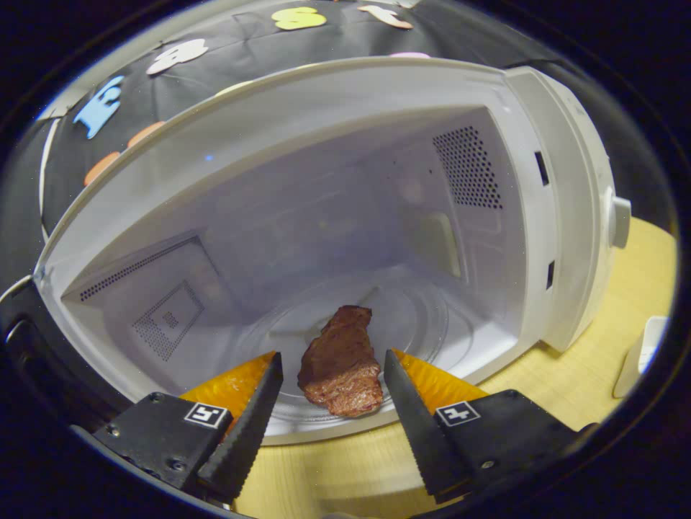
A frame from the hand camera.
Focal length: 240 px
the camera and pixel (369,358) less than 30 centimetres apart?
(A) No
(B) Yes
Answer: B
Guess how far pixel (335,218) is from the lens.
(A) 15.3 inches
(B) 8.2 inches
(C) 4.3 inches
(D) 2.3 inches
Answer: A
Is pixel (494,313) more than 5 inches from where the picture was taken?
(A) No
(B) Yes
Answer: B
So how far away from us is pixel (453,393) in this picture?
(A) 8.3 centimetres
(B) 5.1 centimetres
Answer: A
